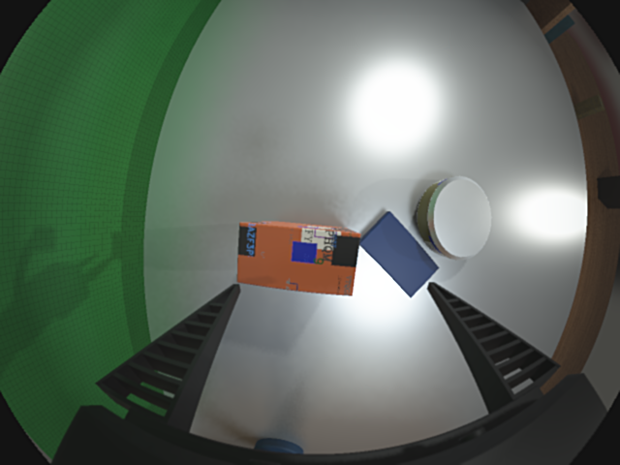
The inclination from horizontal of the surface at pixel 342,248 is 0°.
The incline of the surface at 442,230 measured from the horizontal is 0°.
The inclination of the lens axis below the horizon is 85°.
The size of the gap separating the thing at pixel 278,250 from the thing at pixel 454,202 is 3.0 inches.
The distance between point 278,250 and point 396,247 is 5.0 inches.
